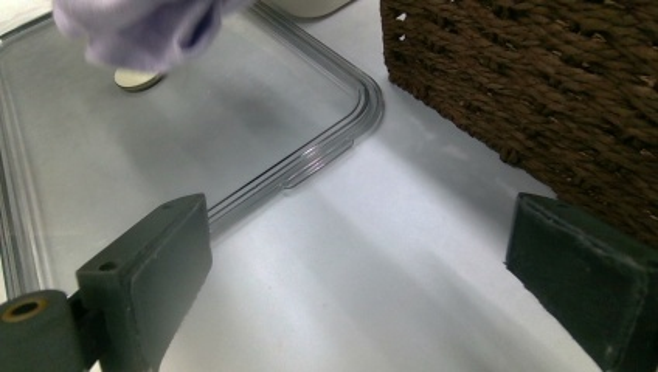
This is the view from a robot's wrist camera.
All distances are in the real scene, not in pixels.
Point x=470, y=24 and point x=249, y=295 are 5.4 inches apart.
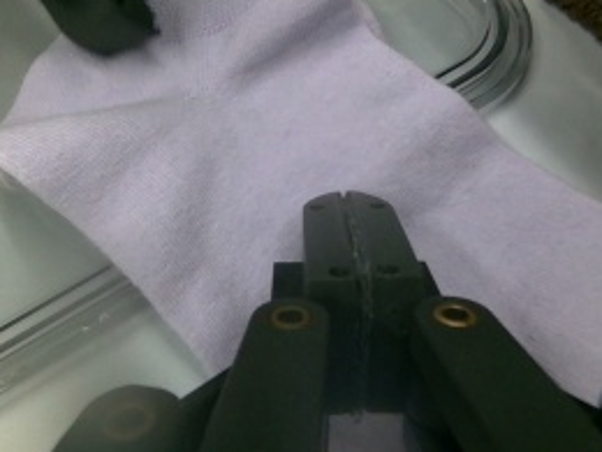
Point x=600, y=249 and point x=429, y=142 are 1.4 inches apart.
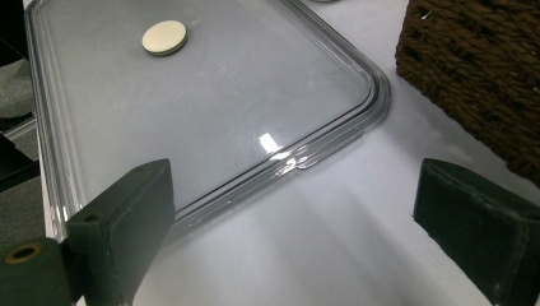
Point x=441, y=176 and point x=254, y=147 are 3.9 inches apart.
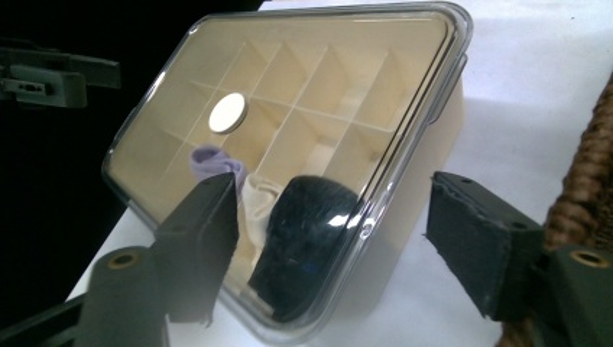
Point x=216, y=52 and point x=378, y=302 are 12.3 inches apart.
